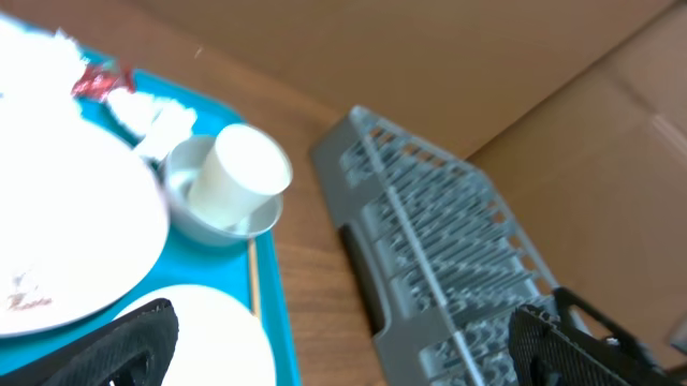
> How much further along its pointing direction must the tool tip go to reach the level of the smaller plate at column 205, row 338? Answer in cm. Digits only.
11.6
> What two moves in the plane at right angles to the fingers would put the TCP in line with the smaller plate at column 205, row 338? Answer in cm.
left 10.4; down 14.1
